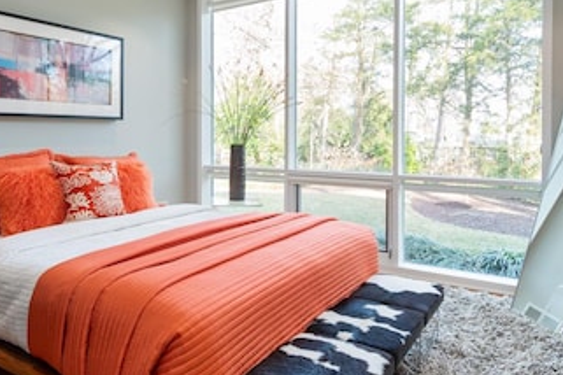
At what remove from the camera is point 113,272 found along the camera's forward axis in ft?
5.50

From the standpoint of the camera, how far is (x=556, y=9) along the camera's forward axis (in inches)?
111

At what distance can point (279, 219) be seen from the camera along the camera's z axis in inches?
105

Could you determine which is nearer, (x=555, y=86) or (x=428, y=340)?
(x=428, y=340)

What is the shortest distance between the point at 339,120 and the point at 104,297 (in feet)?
8.84

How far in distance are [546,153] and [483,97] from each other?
1.84 ft

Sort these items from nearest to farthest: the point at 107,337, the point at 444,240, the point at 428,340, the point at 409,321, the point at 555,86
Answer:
the point at 107,337, the point at 409,321, the point at 428,340, the point at 555,86, the point at 444,240

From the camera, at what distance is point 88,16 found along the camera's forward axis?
3507 millimetres

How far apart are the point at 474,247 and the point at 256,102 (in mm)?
2232

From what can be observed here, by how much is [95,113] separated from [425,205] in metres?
2.77

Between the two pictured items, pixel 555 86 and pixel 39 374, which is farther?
pixel 555 86

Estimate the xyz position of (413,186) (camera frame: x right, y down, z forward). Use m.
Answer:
(1.03, -0.03, 3.54)

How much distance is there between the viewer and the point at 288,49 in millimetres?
3932

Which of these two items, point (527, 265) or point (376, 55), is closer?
point (527, 265)

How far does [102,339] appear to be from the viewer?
1525 mm

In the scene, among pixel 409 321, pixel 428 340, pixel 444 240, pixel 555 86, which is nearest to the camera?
pixel 409 321

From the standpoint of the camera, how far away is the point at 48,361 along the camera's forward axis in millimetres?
1708

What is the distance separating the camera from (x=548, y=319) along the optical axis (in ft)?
8.53

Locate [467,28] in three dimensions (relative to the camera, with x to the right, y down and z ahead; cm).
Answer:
(136, -118, 319)

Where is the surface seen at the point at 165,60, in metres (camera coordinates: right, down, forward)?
(-1.15, -1.27, 4.25)

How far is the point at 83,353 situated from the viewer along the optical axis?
1.56 meters

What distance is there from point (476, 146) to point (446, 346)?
60.0 inches

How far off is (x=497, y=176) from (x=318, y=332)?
205cm
